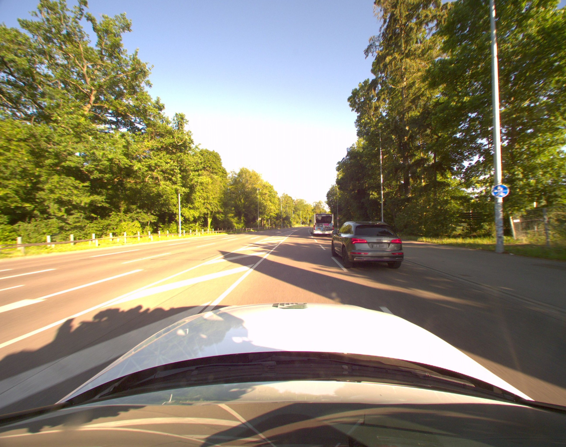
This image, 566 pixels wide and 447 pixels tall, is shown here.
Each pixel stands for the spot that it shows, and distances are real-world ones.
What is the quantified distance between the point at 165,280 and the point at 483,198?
1800 centimetres

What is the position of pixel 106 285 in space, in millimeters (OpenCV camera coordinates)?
(-4588, 1596, 5383)

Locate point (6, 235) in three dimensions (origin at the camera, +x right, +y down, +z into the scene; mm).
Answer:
(-19925, 959, 15037)

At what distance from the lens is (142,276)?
640 cm

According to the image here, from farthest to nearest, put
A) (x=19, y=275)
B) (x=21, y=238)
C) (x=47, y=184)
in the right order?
(x=47, y=184) → (x=21, y=238) → (x=19, y=275)

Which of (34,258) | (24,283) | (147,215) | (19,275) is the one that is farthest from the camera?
(147,215)

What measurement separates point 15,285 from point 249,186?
5377 cm

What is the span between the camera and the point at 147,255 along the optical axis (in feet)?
35.5

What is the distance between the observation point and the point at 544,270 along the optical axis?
642cm

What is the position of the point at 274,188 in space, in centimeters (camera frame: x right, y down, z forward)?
(-450, -1186, 7578)

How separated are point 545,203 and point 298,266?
15.5m

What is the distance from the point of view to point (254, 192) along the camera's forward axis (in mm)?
58507

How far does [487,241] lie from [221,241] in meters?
19.8

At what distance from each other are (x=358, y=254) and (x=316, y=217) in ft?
65.6

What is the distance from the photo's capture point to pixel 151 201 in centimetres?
2693

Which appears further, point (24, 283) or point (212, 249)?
point (212, 249)

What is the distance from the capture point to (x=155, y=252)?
1246 cm

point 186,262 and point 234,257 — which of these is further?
point 234,257

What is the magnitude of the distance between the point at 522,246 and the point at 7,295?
62.9 feet

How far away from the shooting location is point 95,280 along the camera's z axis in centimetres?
596

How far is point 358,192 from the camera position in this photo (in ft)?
112

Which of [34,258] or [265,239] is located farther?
[265,239]

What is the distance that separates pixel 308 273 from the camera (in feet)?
22.0
